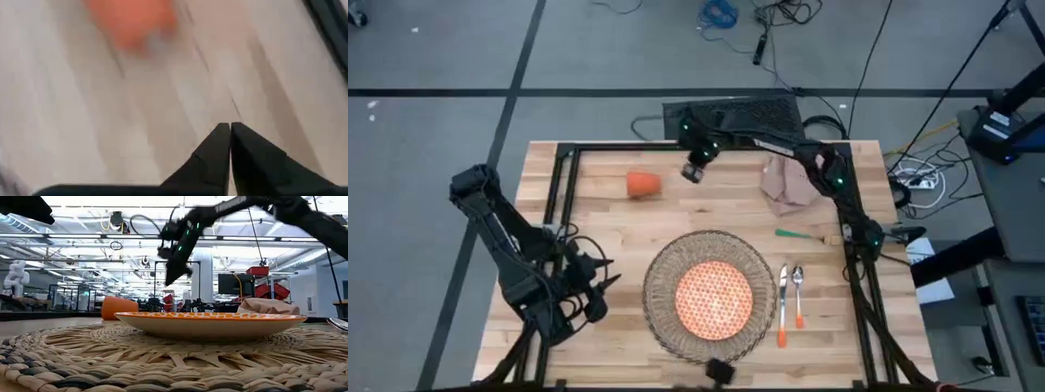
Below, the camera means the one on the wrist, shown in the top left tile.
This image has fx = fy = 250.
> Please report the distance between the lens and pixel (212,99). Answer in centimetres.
23.7 cm
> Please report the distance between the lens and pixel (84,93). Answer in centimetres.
25.2 cm
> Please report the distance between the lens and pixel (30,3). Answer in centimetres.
26.5 cm
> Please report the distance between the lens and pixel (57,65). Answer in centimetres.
25.7 cm
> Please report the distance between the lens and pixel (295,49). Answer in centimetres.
23.0 cm
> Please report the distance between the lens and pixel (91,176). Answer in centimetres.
24.6 cm
